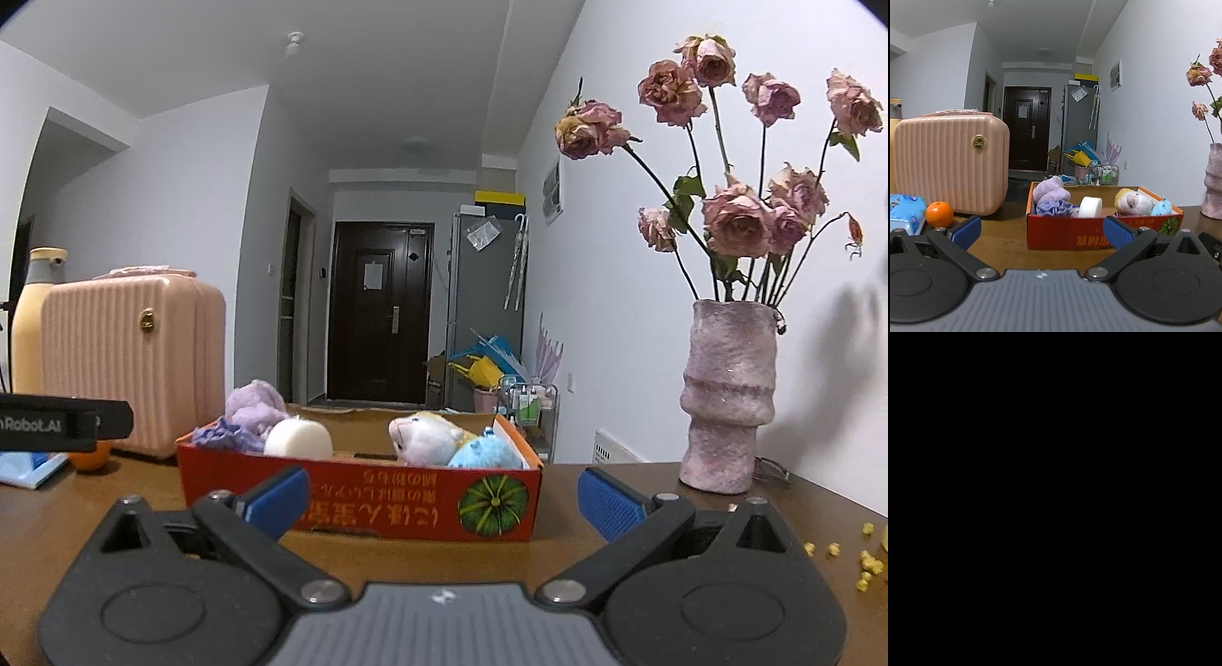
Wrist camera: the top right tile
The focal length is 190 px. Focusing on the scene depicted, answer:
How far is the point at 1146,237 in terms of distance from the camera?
86 millimetres

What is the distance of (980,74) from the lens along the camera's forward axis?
2770mm

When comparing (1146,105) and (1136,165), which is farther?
(1136,165)

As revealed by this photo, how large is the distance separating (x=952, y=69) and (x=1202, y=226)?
3089 mm

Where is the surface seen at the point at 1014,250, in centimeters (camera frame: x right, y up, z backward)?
(-7.2, -14.9, -30.6)

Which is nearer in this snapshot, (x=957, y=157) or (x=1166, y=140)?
(x=957, y=157)

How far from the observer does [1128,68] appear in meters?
1.719

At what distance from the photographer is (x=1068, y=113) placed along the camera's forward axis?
9.589ft

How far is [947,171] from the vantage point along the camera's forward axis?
14.92 inches

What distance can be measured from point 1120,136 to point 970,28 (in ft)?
8.746

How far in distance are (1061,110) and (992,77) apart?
188.7cm

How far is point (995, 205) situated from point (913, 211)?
0.605 ft

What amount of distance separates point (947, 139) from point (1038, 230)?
276 mm

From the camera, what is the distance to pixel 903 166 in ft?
1.194

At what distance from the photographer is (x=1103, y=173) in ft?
6.373

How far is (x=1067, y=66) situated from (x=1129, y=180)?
3.487 meters

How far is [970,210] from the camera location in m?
0.399

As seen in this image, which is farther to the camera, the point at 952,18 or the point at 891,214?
the point at 952,18

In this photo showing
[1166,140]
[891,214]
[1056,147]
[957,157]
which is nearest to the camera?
[891,214]

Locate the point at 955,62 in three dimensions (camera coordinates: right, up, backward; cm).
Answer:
(-143.3, 154.8, -221.9)

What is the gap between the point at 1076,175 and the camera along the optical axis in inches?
112.70

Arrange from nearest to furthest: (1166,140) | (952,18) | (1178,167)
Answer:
(1178,167)
(1166,140)
(952,18)

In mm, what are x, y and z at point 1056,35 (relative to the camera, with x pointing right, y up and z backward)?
(55, 2237, -2706)
